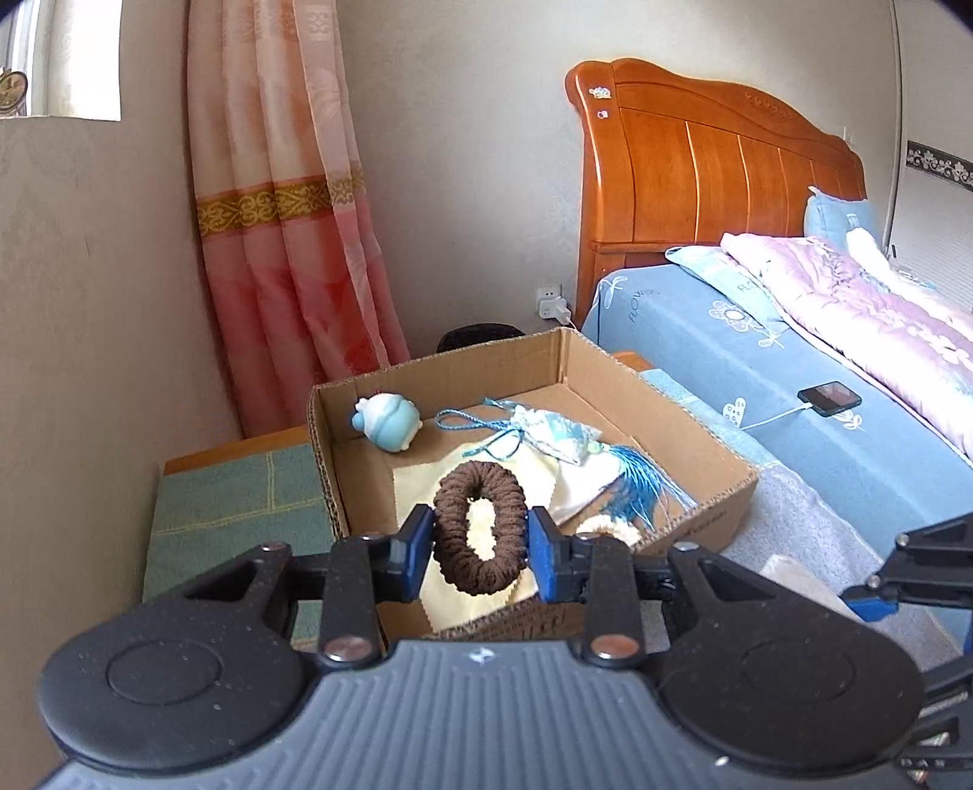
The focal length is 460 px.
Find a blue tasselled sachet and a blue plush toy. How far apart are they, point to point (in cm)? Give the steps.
Blue tasselled sachet: at (560, 435), depth ≈ 34.4 cm
Blue plush toy: at (390, 423), depth ≈ 35.4 cm
Gap across the image ≈ 13.3 cm
Depth gap = 35.4 − 34.4 = 1.0 cm
Total distance = √(gap across the image² + depth gap²) = √(13.3² + 1.0²) = 13.3 cm
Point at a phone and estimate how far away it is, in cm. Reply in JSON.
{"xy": [831, 398], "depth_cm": 64.5}
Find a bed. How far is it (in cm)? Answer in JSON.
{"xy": [791, 365], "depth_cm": 75.3}
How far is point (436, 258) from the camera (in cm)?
118.4
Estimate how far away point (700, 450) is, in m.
0.300
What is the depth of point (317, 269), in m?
0.711
